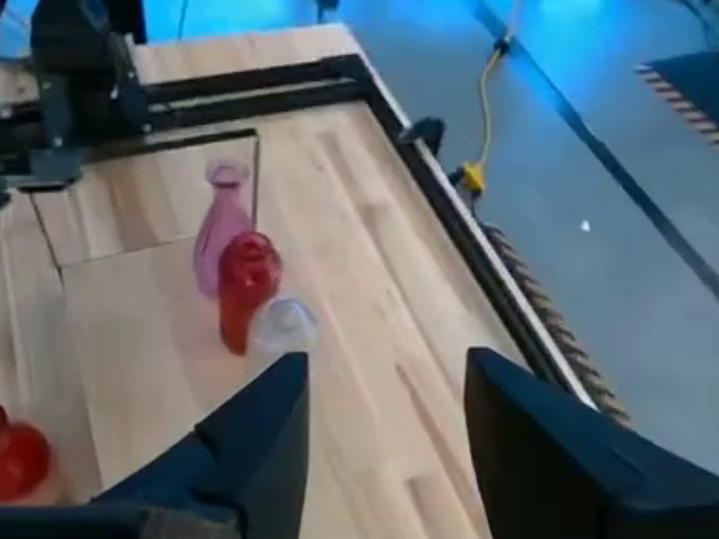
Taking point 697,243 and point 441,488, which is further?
point 697,243

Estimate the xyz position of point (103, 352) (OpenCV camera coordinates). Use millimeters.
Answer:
(-234, 76, 548)

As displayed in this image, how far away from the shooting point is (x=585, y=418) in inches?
3.06

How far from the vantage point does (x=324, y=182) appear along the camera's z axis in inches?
30.75

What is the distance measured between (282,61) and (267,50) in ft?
0.114

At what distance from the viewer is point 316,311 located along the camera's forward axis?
2.181ft

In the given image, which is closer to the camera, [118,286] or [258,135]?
[118,286]

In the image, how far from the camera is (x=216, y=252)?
22.85 inches

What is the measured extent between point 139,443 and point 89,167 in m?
0.381

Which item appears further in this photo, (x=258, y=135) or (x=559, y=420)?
(x=258, y=135)

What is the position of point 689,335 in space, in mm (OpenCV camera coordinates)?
(976, 197, 1858)

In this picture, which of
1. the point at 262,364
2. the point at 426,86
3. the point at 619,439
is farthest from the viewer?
the point at 426,86

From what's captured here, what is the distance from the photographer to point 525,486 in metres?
0.080

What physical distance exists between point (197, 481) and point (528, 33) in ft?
9.749

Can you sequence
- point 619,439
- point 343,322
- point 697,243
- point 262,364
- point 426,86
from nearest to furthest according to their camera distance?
point 619,439
point 262,364
point 343,322
point 697,243
point 426,86

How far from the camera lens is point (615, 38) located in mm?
2794

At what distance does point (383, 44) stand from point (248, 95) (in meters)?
1.812

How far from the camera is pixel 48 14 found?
2.014 ft

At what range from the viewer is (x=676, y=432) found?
1.657 metres

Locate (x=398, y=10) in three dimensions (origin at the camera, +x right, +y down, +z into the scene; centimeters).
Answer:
(16.5, -112.8, 268.3)

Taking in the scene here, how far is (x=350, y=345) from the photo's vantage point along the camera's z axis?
64.7 cm

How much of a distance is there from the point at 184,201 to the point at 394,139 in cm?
29.7

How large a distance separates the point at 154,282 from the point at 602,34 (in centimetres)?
276.4
